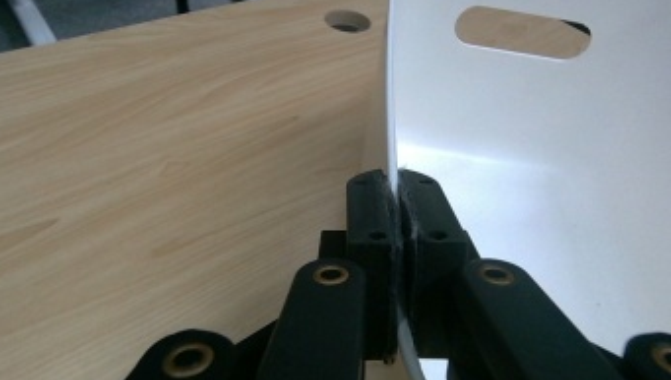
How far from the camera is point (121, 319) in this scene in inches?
8.61

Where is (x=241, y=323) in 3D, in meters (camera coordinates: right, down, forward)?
(-0.049, 0.070, 0.223)

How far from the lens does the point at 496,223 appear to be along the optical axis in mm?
274

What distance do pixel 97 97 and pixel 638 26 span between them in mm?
370

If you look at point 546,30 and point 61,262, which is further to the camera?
point 546,30

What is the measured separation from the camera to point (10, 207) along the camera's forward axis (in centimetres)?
25.8

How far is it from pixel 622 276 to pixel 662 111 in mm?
102

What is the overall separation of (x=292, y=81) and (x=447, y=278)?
31.9 cm

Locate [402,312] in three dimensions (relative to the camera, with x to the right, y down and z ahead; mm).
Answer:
(13, 23, 81)

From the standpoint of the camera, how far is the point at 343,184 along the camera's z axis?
0.30 m

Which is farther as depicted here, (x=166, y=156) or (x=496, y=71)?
(x=166, y=156)

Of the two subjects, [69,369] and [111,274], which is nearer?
[69,369]

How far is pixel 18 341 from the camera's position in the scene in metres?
0.21

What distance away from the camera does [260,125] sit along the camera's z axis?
329 mm

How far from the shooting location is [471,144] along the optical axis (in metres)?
0.30

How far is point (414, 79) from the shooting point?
28.0cm

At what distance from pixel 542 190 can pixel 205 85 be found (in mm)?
272

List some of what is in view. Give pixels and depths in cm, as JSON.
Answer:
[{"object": "thin white wall", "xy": [569, 182], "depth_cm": 29.2}]
